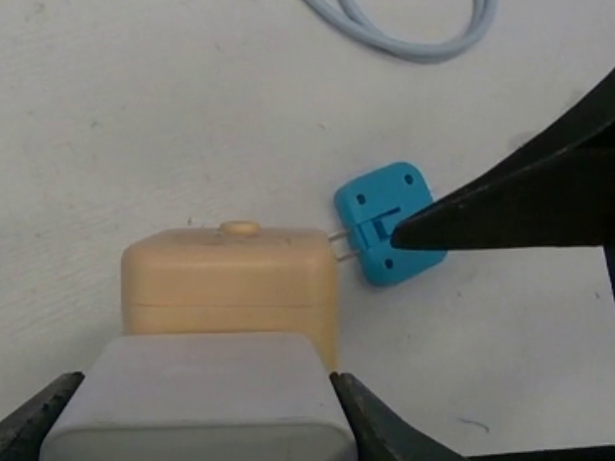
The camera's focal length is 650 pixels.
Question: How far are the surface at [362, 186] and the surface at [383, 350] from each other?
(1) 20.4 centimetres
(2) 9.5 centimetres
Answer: 2

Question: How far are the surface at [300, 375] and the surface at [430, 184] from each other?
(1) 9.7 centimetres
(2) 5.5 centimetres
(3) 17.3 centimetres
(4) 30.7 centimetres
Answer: 4

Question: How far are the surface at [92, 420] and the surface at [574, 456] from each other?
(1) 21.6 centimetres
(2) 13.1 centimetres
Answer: 2

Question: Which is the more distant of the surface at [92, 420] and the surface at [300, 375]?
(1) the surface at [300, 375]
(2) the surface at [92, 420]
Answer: 1

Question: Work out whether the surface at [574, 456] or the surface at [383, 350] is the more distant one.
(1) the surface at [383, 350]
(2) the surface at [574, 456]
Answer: 1

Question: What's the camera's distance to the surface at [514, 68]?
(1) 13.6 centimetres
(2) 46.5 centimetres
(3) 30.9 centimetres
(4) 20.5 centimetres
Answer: 2

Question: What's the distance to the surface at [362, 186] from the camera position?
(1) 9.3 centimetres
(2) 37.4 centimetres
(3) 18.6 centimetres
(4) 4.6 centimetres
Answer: 2

